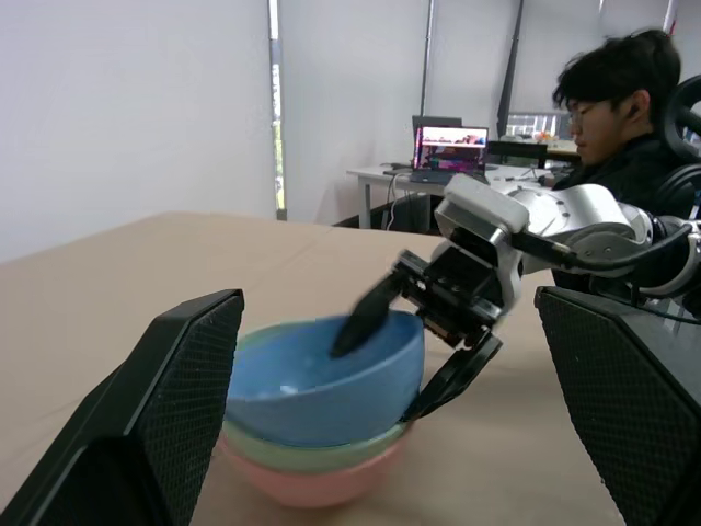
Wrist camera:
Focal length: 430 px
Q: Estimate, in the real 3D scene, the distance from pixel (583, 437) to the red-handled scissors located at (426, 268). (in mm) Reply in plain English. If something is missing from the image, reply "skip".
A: skip
Q: Give me the range from the camera to the pink bowl. (in mm) Reply in plain English. If something is missing from the image, reply "skip".
A: 218 mm from the camera.
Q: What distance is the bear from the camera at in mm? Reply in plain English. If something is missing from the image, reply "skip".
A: skip
